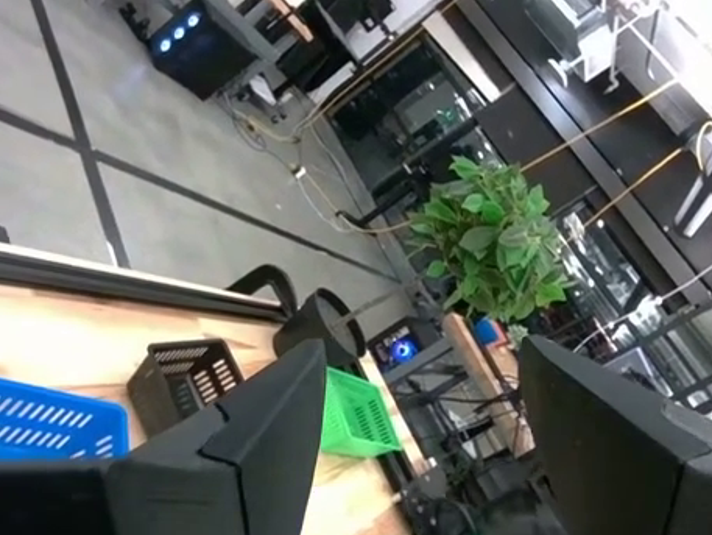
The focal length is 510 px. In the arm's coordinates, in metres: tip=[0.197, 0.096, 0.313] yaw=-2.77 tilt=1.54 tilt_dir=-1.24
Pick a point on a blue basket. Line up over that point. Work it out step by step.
Blue basket: pixel (8, 418)
Spot straight below the gripper: left of the picture
Gap right in the picture ≈ -0.018 m (measured parallel to the ground, though from here the point appears right of the landing spot)
Gap up in the picture ≈ 0.173 m
Picture right, in the arm's axes = (cos(yaw), sin(yaw)) = (cos(-2.77), sin(-2.77)) = (-0.932, -0.363)
Picture up, in the arm's axes = (-sin(yaw), cos(yaw)) = (0.363, -0.932)
Move = gap right × picture right + gap up × picture up = -0.018 × (-0.932, -0.363) + 0.173 × (0.363, -0.932) = (0.080, -0.155) m
Target = tip + move = (0.197, 0.096) + (0.080, -0.155) = (0.277, -0.059) m
Length of the move = √(0.080² + (-0.155)²) = 0.174 m
Lined up already (within 0.02 m)? 0.174 ≥ 0.02, so no
